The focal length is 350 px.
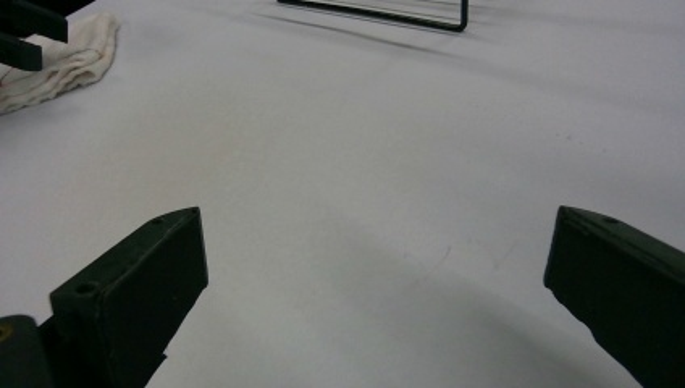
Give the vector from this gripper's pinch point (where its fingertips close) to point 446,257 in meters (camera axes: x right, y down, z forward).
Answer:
(0.034, 0.019, 0.030)

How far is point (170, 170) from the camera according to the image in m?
0.221

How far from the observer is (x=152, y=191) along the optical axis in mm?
213

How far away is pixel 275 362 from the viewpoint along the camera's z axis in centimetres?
13.3

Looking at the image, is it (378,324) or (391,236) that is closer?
(378,324)

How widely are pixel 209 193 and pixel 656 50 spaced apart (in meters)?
0.252

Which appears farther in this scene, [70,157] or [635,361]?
[70,157]

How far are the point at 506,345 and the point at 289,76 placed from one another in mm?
214

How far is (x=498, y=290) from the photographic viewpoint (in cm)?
13.0

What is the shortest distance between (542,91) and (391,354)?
0.506 feet

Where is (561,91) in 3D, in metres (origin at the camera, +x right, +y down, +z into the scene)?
(0.114, -0.053, 0.181)

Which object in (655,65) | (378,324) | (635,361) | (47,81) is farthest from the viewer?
(47,81)

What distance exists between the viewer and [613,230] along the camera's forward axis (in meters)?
0.074

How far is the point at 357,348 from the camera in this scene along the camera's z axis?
0.129 meters

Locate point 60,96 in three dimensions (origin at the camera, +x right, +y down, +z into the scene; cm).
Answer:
(-27.1, -9.4, 33.5)

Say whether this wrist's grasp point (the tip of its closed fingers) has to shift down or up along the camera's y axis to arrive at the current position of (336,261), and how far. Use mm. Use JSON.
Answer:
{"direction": "down", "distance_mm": 23}

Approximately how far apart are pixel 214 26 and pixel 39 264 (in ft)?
0.839

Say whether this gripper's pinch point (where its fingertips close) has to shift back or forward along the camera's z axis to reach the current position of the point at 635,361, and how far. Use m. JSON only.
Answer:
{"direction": "back", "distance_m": 0.043}

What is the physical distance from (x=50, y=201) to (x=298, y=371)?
0.709ft

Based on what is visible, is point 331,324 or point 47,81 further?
point 47,81

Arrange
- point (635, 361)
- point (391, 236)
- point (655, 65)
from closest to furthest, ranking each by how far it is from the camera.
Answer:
point (635, 361) < point (391, 236) < point (655, 65)

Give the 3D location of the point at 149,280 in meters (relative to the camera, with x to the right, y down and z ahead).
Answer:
(-0.037, 0.017, 0.068)

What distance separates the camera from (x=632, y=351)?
69mm

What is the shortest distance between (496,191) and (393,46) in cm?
14.0

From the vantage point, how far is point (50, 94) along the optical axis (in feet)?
1.104

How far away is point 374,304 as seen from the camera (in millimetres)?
138

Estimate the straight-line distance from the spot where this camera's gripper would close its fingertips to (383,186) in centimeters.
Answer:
6.2
